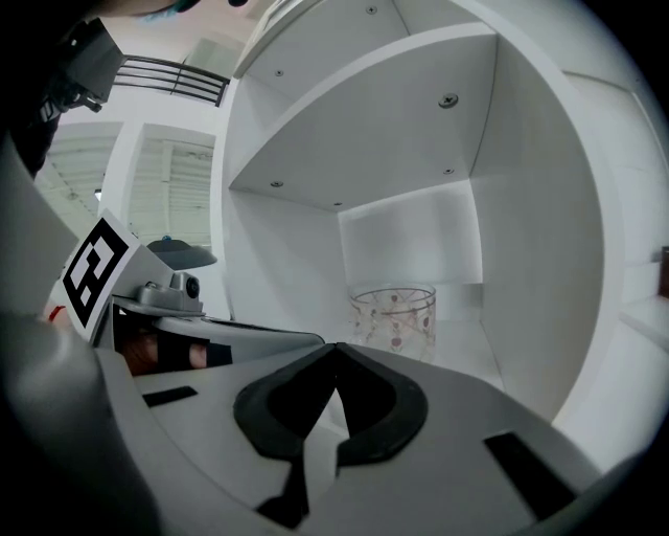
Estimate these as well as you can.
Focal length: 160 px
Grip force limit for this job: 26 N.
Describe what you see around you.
A white shelving unit fills much of the view, with a clear, patterned, cup-like container standing in one of its compartments. The gripper's black-tipped jaws are in the foreground, and a hand and a black-and-white marker are at the left. Behind them are white walls, large window-like openings and a dark railing.
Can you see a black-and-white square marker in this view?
Yes, a black-and-white square marker is visible on the left side.
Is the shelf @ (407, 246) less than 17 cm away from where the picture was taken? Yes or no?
no
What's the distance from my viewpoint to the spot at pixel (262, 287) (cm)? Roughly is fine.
19
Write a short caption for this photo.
A gripper reaches toward a clear patterned container in a white shelving unit.
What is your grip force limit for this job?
26 N
